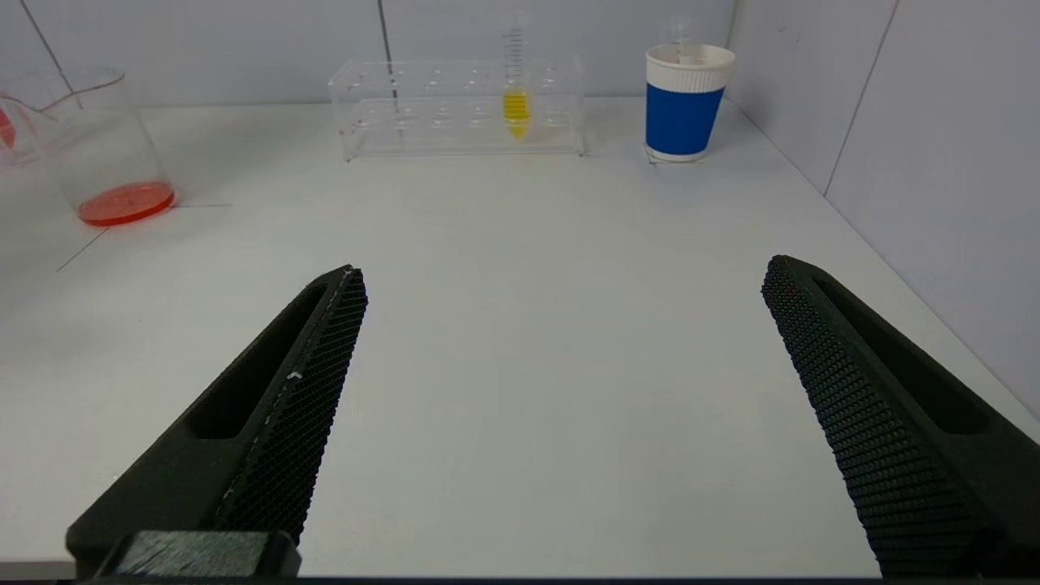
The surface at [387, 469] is 0.0 inches above the table.
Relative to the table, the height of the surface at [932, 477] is 5.9 inches.
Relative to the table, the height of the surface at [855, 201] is 0.6 inches.
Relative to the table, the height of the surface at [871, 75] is 3.9 inches.
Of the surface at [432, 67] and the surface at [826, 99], the surface at [826, 99] is higher.
